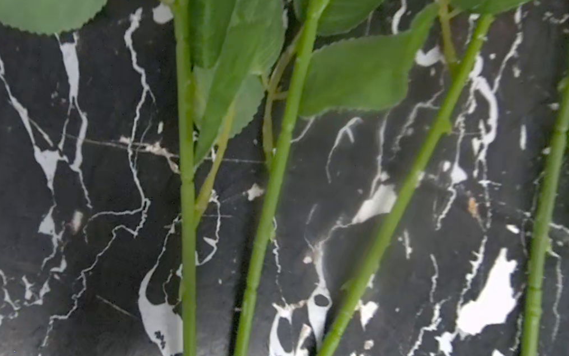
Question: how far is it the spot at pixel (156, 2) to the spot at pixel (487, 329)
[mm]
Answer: 193

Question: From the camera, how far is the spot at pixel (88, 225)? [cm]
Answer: 11.6

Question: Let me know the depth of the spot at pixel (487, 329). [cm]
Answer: 19.4

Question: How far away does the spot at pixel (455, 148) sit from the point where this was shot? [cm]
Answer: 19.0

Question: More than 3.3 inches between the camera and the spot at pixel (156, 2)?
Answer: Yes

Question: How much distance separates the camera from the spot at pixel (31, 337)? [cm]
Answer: 10.4

